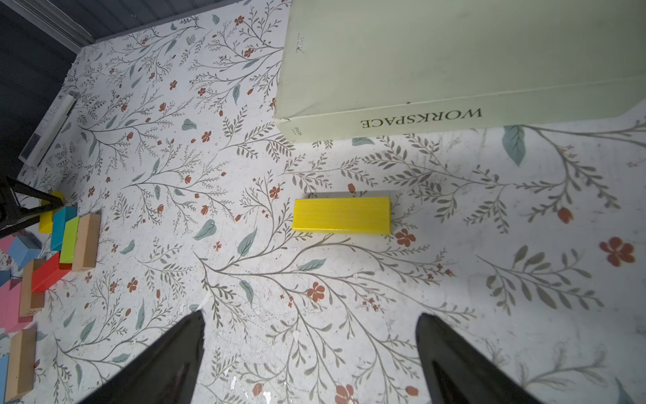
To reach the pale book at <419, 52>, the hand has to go right.
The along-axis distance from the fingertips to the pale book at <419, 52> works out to 16.2 centimeters.
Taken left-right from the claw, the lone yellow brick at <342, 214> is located 2.5 centimeters to the right.
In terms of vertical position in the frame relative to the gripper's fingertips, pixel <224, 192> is further up.
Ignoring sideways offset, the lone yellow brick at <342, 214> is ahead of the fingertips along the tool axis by 11.4 centimeters.
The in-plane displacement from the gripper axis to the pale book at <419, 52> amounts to 8.8 centimeters to the right and 10.6 centimeters up.
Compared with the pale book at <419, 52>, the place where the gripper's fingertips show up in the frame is lower.
